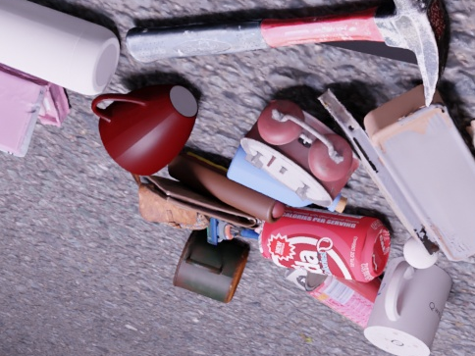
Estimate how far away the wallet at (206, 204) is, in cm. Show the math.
Opposite edges: (141, 176), (250, 227)
Actual size ~ 14.2 cm
Size in the image = sqrt((250 - 141)**2 + (227 - 176)**2) = 120 px
Focal length ~ 900 px
Depth = focal length * actual size / size in the image = 900 * 14.2 / 120 = 106.5 cm
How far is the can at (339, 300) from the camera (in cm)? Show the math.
Opposite edges: (297, 281), (372, 307)
Actual size ~ 10.3 cm
Size in the image = sqrt((372 - 297)**2 + (307 - 281)**2) = 79 px
Depth = focal length * actual size / size in the image = 900 * 10.3 / 79 = 117.3 cm
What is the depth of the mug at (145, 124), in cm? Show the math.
Opposite edges: (91, 108), (198, 108)
Actual size ~ 11.1 cm
Size in the image = 198 - 91 = 107 px
Depth = focal length * actual size / size in the image = 900 * 11.1 / 107 = 93.4 cm
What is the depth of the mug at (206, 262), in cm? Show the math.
Opposite edges: (234, 239), (212, 299)
Actual size ~ 8.7 cm
Size in the image = sqrt((234 - 212)**2 + (299 - 239)**2) = 64 px
Depth = focal length * actual size / size in the image = 900 * 8.7 / 64 = 122.3 cm
